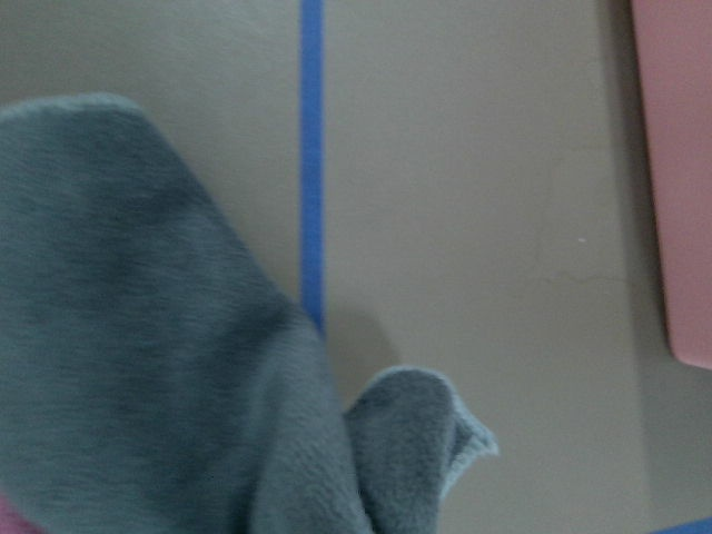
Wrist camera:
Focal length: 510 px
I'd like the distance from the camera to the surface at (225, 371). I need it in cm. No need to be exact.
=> roughly 18 centimeters
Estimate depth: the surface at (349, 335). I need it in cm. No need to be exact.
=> roughly 22 centimeters
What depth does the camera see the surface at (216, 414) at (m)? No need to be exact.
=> roughly 0.17 meters
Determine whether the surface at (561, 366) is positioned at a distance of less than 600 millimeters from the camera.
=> yes
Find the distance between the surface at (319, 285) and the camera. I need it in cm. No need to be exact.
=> roughly 21 centimeters
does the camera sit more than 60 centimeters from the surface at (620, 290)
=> no
